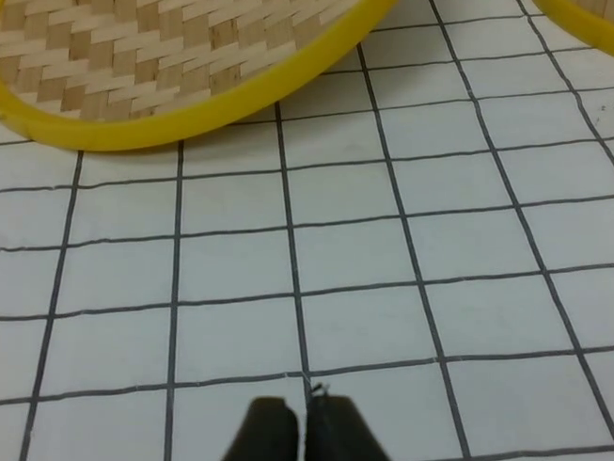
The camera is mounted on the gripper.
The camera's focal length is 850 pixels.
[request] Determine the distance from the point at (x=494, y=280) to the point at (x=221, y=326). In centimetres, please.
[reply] 10.5
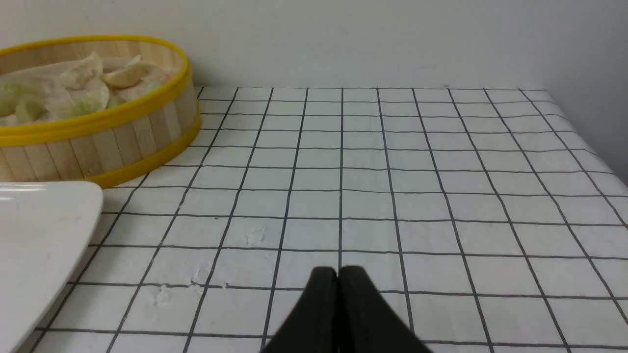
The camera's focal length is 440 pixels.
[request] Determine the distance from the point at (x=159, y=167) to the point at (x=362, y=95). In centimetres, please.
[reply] 27.4
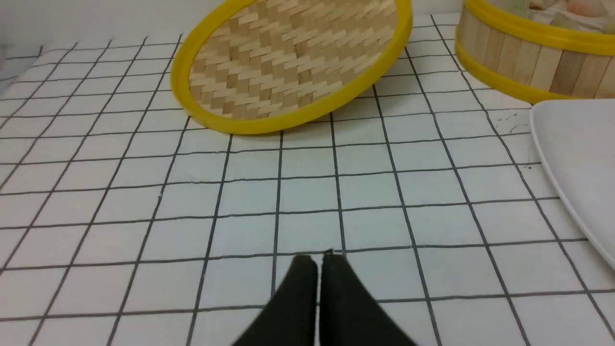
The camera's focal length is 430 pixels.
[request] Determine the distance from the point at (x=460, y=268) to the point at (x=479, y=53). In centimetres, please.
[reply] 26.0
